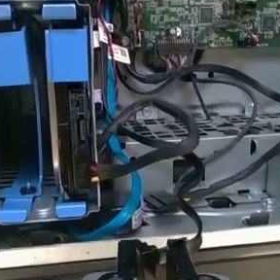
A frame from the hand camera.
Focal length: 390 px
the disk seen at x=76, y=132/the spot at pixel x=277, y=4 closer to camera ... disk seen at x=76, y=132
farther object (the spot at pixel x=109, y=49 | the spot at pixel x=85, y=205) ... spot at pixel x=109, y=49
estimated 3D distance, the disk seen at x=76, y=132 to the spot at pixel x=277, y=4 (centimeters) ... 25
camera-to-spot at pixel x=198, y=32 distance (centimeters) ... 34
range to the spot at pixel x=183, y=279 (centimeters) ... 12
